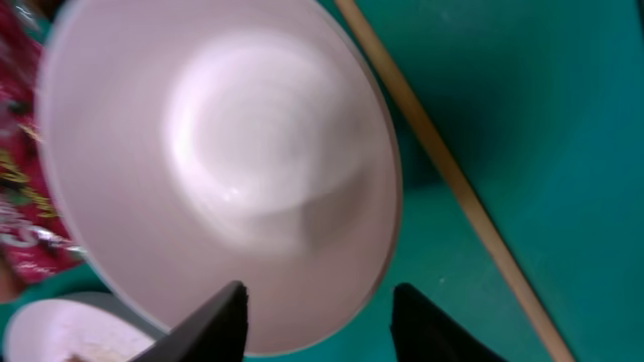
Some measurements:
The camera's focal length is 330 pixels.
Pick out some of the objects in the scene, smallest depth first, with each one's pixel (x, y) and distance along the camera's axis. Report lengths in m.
1. wooden stick: [388, 72], 0.116 m
2. white bowl: [191, 148], 0.138 m
3. red plastic package: [34, 240], 0.151 m

